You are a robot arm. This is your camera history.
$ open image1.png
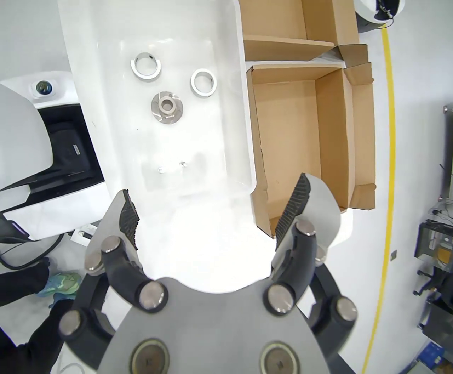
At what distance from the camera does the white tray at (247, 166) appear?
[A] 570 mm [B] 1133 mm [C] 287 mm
[C]
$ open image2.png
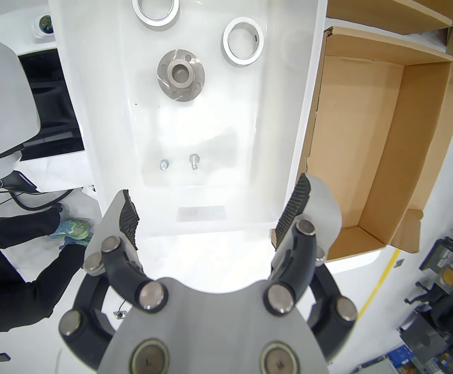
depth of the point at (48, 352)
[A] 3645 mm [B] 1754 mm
[B]
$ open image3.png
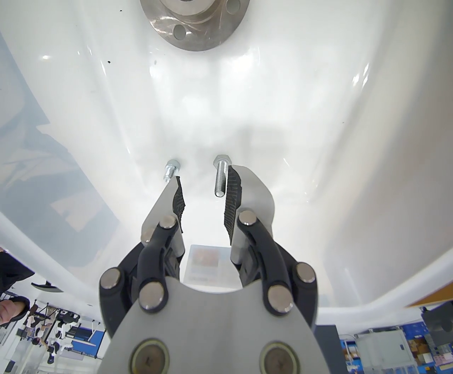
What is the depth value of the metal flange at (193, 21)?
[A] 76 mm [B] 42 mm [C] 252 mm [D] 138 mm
[A]
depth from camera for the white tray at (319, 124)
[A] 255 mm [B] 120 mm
[B]
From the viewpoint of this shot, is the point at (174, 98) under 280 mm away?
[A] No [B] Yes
[B]
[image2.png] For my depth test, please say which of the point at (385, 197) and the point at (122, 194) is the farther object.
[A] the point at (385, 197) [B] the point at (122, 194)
[A]
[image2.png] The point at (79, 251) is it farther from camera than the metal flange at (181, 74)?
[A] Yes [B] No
[A]
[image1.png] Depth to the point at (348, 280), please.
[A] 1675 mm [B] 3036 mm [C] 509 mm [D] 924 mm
[A]
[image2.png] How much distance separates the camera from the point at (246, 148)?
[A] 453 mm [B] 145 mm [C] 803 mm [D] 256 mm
[D]
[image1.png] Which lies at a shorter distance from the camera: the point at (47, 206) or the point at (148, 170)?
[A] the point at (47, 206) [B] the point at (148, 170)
[B]
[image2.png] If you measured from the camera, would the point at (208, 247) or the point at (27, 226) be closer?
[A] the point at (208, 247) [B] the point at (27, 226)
[A]
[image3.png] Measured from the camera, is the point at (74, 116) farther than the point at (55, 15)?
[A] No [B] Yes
[B]
